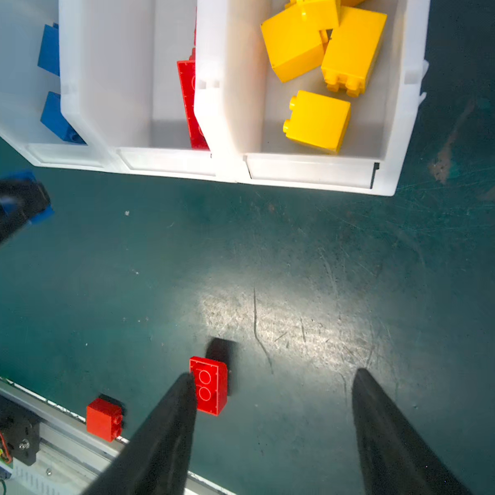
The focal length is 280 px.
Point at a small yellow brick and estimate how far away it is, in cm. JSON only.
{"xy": [295, 42], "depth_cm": 19.7}
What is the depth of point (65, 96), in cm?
21.2
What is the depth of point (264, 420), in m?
0.274
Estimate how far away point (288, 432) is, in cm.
26.7
